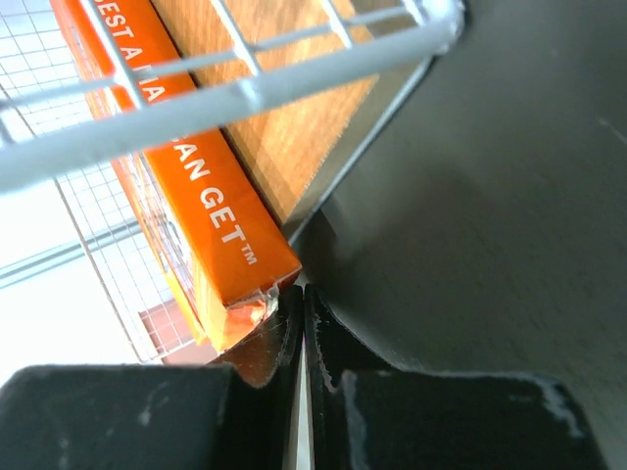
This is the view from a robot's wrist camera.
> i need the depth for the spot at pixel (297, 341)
Roughly 9.4 centimeters from the viewpoint.
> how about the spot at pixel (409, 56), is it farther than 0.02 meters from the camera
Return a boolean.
True
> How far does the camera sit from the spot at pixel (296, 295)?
I'd say 12.6 centimeters.
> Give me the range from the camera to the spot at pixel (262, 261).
The spot at pixel (262, 261) sits about 10.8 centimeters away.
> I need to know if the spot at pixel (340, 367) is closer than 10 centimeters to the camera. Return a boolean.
True
